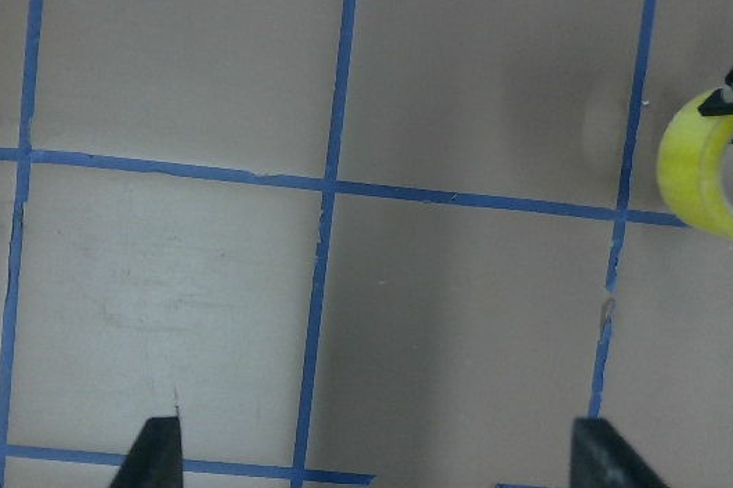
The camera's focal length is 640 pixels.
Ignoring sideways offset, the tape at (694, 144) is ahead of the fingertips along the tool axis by 27cm.
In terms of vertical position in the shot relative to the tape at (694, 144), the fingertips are further down.
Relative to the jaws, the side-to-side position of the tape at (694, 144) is 23cm to the right.
